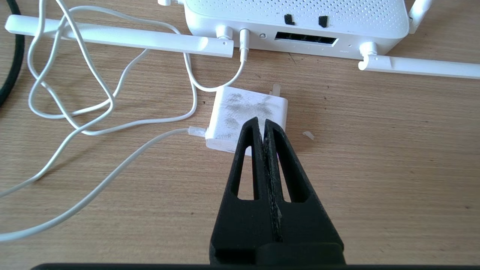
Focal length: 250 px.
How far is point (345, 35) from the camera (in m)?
0.211
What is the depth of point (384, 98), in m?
0.242
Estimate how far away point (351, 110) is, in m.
0.233
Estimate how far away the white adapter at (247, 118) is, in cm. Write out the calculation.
True size ≈ 5.7 cm
Edge pixels: (210, 120), (286, 117)
Apparent size = √((286 - 210)² + (120 - 117)²) = 76 px
Depth = focal length × true size / apparent size = 250 × 5.7 / 76 = 18.8 cm
